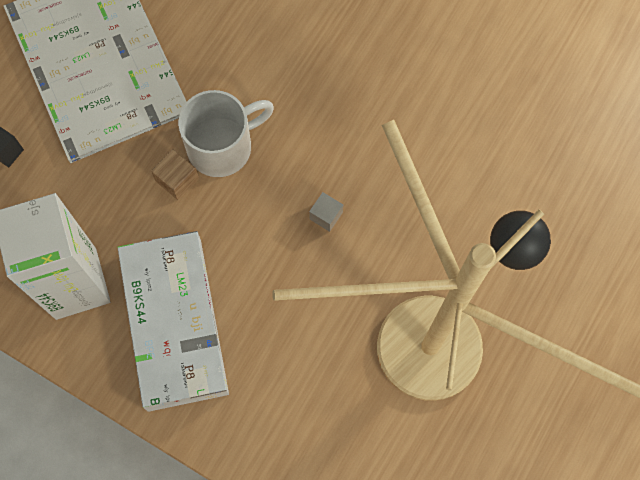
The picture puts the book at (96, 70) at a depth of 4.1 feet.
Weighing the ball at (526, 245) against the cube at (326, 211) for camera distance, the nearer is the ball.
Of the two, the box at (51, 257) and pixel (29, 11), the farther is pixel (29, 11).
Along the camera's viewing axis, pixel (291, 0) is 4.2 feet out.
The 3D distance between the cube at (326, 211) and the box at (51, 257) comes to 1.1 feet.
